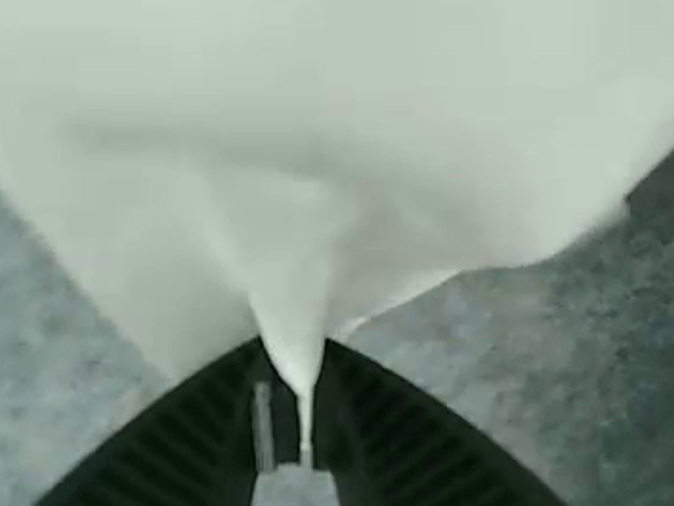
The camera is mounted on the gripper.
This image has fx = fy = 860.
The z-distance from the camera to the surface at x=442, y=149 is 13cm.
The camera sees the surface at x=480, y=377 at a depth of 17cm.
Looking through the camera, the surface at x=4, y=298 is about 15cm away.
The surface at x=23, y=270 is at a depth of 15cm.
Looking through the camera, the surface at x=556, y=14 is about 12cm away.
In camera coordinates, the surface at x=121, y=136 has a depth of 13cm.
